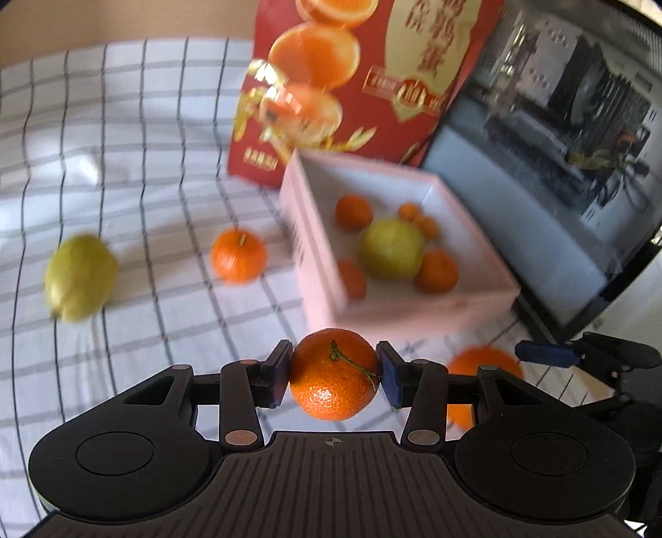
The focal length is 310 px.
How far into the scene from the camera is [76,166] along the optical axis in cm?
21.1

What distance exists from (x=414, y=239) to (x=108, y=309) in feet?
0.885

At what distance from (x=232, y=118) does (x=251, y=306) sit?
244 millimetres

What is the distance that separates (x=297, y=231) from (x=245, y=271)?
6.3 cm

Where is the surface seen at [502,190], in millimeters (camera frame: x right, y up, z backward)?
(214, 103, -337)

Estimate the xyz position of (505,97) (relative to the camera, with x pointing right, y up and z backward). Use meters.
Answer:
(0.252, 0.254, -0.342)

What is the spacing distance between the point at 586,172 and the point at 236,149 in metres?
0.425

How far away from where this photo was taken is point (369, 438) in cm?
6.1

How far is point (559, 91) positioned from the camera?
0.241 meters

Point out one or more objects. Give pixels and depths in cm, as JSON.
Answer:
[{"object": "green pear", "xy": [392, 250], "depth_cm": 27.3}, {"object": "tall red gift box", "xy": [352, 84], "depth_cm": 27.0}, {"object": "white box", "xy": [315, 265], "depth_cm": 22.8}, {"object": "checked cloth", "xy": [123, 164], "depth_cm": 24.7}, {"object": "loose pear", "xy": [82, 276], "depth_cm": 15.7}, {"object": "mandarin", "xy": [335, 375], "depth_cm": 12.1}]

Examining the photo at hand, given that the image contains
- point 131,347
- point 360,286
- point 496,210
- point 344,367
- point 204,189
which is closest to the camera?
point 344,367

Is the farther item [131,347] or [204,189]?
[204,189]

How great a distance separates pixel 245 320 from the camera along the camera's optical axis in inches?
9.20

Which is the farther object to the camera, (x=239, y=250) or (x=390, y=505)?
(x=239, y=250)

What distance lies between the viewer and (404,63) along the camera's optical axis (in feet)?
0.863

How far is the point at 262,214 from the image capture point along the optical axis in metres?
0.321

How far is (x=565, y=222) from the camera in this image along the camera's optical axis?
0.302 m

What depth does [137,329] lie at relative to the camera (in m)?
0.196
